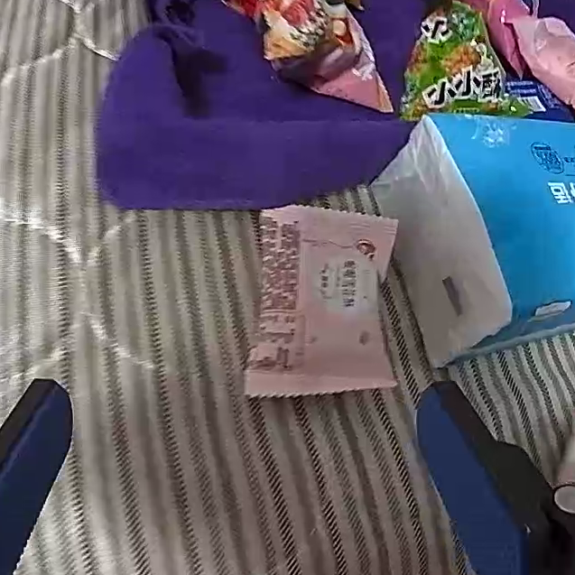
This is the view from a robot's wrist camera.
**Question:** The purple towel at x=163, y=130 doesn't move. Which way, right or left, does the blue tissue pack need to travel in the image to reach it?
**Answer:** left

**Question:** Hey, quick question: would the flat pink packet be too wide for the gripper if the fingers open to 2 cm?
**Answer:** yes

**Question:** relative to the blue tissue pack, is the flat pink packet left or right in the picture?
**Answer:** left

**Question:** is the purple towel at x=163, y=130 down or up from the flat pink packet in the photo? one word answer
**Answer:** up

